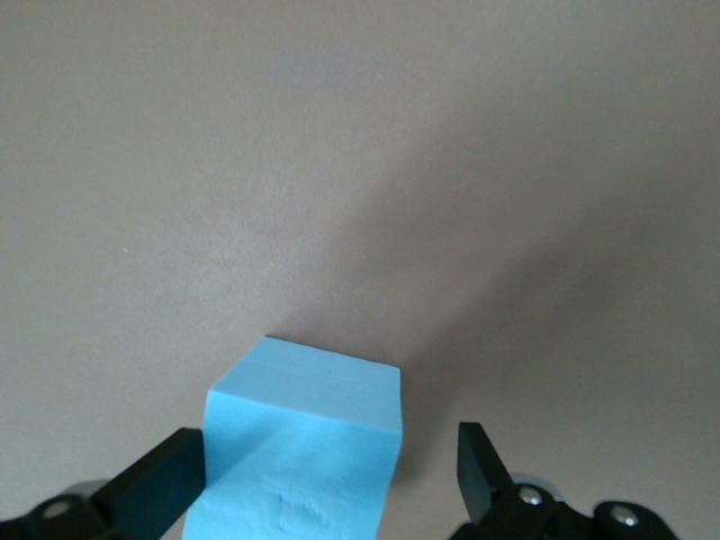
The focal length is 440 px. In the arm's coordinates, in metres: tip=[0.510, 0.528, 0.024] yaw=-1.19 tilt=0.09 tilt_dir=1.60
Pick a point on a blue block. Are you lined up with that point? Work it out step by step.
Blue block: pixel (304, 424)
Spot straight below the gripper: (334, 430)
Gap right in the image ≈ -0.005 m
Gap up in the image ≈ 0.015 m
Image right, in the arm's axes = (cos(yaw), sin(yaw)) = (cos(-1.19), sin(-1.19)) = (0.372, -0.928)
Image up, in the arm's axes = (-sin(yaw), cos(yaw)) = (0.928, 0.372)
Move = gap right × image right + gap up × image up = -0.005 × (0.372, -0.928) + 0.015 × (0.928, 0.372) = (0.012, 0.010) m
Goal = tip + move = (0.510, 0.528) + (0.012, 0.010) = (0.522, 0.538) m
Length of the move = √(0.012² + 0.010²) = 0.016 m
Lined up (within 0.02 m)? 0.016 < 0.02, so yes
